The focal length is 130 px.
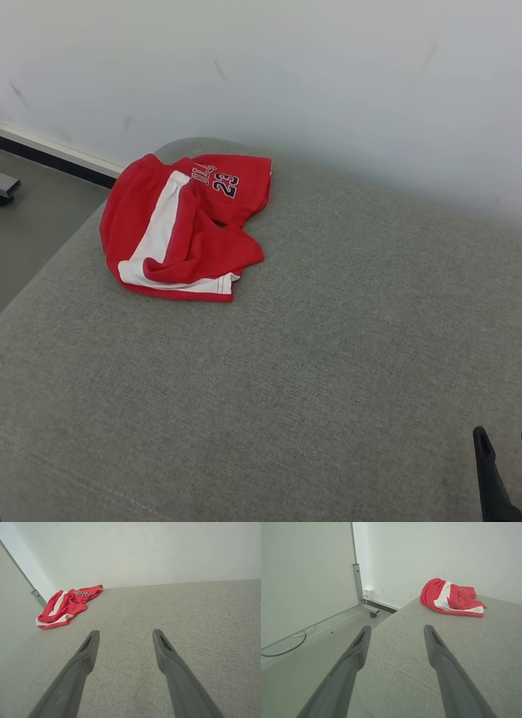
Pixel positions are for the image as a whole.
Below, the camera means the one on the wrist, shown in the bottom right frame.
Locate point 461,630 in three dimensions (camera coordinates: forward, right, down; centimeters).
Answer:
(31.5, 17.2, 2.6)

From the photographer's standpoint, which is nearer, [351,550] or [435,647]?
[435,647]

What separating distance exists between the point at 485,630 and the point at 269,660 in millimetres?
950

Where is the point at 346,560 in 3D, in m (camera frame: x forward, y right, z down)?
(0.847, -0.285, -0.375)

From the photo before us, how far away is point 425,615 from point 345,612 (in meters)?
0.891

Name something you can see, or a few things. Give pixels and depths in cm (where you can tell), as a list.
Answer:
- pale panel [284,579]: 63.5 cm
- cable [292,649]

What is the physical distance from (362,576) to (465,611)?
943 mm

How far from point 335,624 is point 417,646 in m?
0.819

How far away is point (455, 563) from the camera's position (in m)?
0.685

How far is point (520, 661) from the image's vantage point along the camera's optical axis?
0.761 ft

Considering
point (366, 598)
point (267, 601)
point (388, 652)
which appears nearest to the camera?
point (388, 652)

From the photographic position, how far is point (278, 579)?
620mm

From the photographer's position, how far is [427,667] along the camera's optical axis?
256 mm

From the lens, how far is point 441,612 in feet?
1.245

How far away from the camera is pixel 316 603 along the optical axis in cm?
78.7

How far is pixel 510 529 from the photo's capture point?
20.28 inches

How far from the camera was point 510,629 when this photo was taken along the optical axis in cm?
30.0

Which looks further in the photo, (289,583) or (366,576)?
(366,576)
